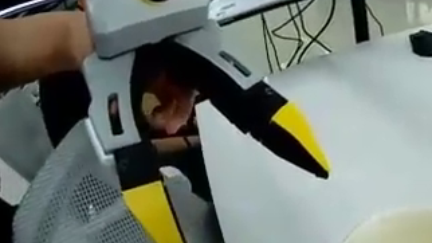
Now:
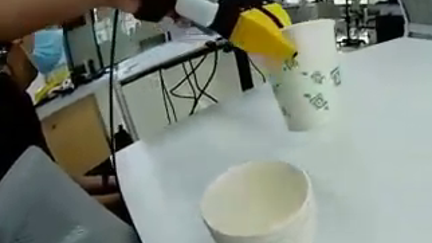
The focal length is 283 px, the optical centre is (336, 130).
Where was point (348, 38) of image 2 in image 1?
out of view
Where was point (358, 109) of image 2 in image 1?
out of view
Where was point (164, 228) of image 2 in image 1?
[251, 223]
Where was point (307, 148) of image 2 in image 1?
out of view
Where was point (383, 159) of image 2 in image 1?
out of view
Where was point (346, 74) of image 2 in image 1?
out of view
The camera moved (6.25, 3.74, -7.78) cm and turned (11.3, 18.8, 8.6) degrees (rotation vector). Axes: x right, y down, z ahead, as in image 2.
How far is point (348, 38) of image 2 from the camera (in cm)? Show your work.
Same point in image 1: out of view, so can't triangulate
Estimated depth ≈ 494.0 cm
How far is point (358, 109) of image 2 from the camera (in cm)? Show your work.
Same point in image 1: out of view, so can't triangulate
Estimated depth ≈ 52.9 cm
